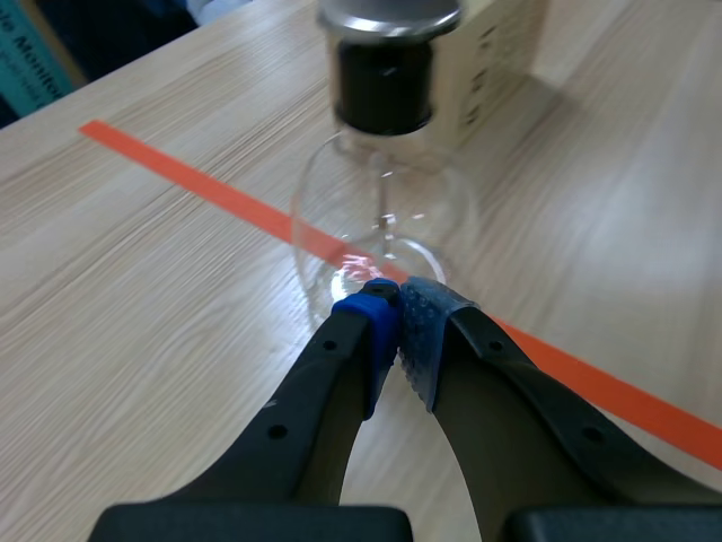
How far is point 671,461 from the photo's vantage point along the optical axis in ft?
0.652

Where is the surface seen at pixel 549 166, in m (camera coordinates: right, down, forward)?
(0.137, -0.084, 0.327)

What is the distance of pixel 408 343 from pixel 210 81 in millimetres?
393

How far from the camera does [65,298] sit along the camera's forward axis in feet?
0.880

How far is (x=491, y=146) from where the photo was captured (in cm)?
34.4

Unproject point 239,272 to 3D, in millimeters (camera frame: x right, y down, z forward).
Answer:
(-78, -5, 275)

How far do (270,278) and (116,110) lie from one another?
0.844 ft

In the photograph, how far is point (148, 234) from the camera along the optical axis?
0.981ft

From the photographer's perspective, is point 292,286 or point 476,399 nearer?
point 476,399

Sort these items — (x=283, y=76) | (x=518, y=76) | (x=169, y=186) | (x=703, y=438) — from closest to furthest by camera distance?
(x=703, y=438) → (x=169, y=186) → (x=518, y=76) → (x=283, y=76)

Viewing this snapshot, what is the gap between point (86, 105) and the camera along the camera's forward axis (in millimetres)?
404

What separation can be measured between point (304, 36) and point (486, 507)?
0.494 meters

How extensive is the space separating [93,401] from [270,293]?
107 millimetres

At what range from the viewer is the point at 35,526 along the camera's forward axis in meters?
0.194

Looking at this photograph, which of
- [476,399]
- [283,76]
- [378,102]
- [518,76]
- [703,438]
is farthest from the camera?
[283,76]

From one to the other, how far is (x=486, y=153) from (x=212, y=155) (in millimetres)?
214

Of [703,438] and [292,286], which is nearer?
[703,438]

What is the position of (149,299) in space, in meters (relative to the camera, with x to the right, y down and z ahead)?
(-0.129, 0.012, 0.265)

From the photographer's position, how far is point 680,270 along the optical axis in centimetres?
26.4

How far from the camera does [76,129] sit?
1.252 feet

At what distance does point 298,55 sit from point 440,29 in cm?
34.6

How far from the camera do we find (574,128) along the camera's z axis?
355mm

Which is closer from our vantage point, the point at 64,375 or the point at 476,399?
the point at 476,399
